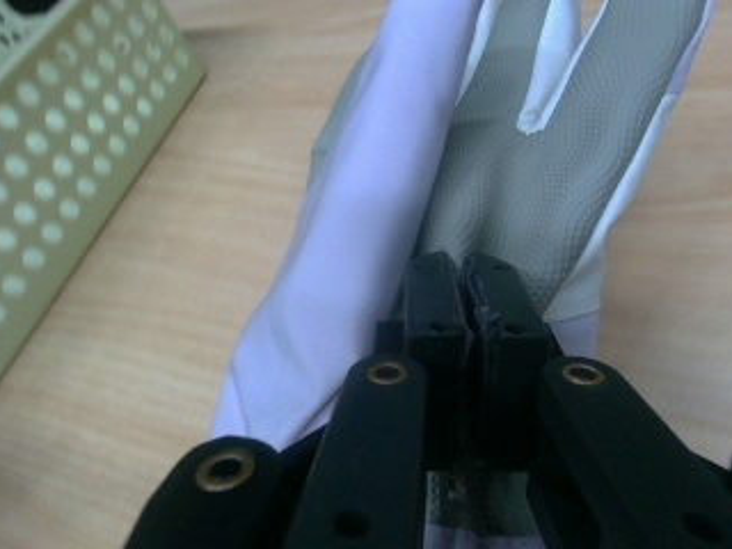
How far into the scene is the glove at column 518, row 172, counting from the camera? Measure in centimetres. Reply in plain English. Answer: The camera depth at the glove at column 518, row 172 is 10.6 cm.
